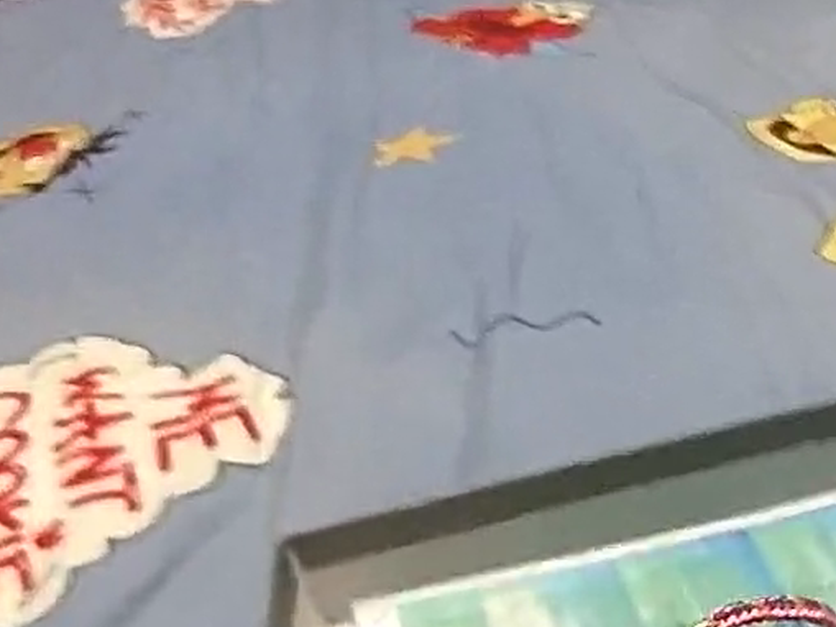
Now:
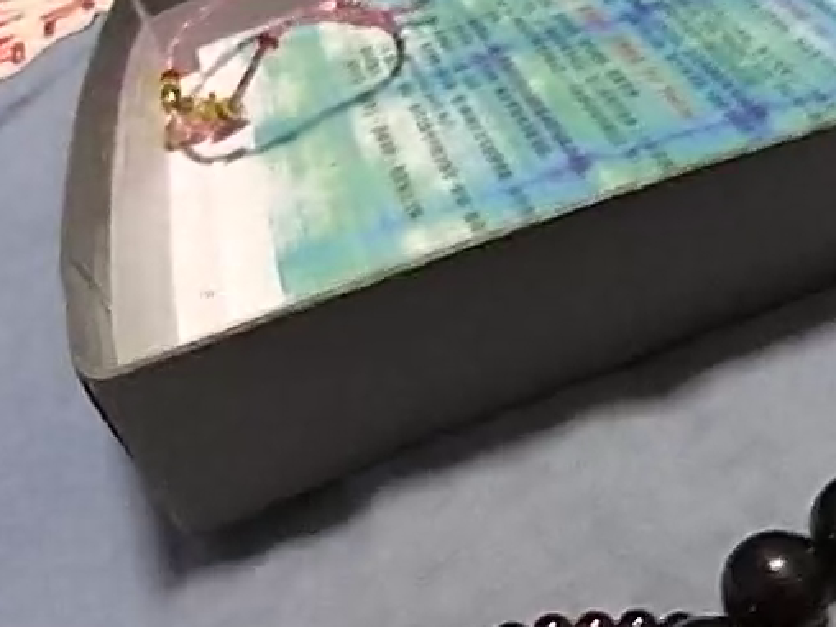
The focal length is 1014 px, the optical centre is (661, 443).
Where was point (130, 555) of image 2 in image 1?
out of view
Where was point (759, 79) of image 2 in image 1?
out of view
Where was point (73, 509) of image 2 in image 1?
out of view
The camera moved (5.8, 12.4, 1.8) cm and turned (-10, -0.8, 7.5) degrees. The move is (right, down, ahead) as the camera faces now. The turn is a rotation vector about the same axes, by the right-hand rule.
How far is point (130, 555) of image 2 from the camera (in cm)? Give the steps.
Same point in image 1: out of view, so can't triangulate
Depth by eye ≈ 15.2 cm
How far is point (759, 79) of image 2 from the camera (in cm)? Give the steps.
Same point in image 1: out of view, so can't triangulate
Depth by eye ≈ 22.1 cm
